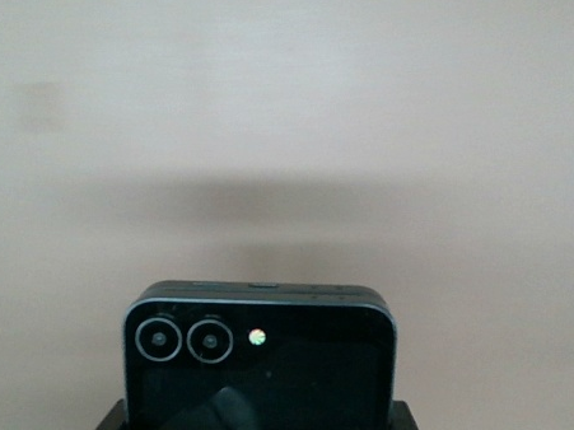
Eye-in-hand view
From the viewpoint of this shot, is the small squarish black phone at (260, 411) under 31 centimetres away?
yes

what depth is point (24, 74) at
Roughly 0.292 metres.

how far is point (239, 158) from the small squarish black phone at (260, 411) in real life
My estimate is 0.199 metres.

